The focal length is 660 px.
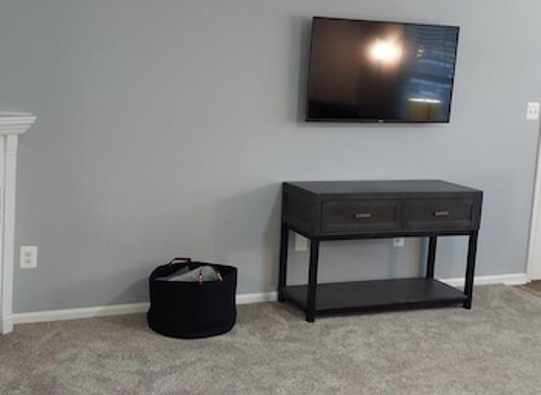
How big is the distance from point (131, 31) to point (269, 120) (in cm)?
95

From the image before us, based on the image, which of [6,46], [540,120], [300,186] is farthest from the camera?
[540,120]

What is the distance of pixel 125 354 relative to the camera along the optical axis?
10.6 ft

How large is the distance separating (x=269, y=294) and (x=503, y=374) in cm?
143

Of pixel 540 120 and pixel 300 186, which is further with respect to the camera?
pixel 540 120

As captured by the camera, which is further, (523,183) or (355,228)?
(523,183)

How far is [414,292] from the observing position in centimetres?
417

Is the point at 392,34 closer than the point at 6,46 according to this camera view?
No

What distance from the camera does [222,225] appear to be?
12.8ft

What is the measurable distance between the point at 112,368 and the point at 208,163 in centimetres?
127

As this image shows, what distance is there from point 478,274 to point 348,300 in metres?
1.25

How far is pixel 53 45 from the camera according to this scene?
3.35 metres

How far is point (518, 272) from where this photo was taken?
4.85 m

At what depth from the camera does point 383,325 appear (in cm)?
383

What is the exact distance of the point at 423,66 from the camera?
13.5 ft

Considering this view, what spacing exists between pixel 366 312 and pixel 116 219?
1.56m

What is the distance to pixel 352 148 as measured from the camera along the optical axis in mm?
4156

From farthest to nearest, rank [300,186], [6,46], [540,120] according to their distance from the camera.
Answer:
[540,120] > [300,186] > [6,46]

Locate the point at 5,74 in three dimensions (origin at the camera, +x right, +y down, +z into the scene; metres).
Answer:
(-1.34, -0.62, 3.28)

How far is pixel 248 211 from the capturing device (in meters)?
3.96

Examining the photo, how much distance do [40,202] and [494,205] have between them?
3.00m

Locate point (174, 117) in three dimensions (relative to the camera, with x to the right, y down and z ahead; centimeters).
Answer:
(-54, -45, 367)

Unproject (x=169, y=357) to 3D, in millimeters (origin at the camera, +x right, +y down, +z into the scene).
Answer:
(-488, 770, 3236)
